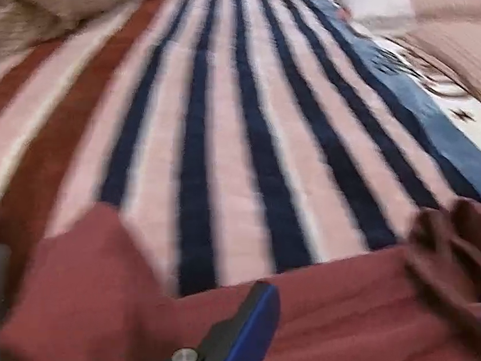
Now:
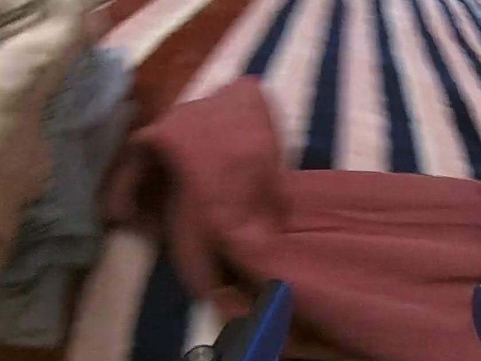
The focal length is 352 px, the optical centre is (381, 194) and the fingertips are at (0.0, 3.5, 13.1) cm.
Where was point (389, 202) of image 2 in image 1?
[283, 312]
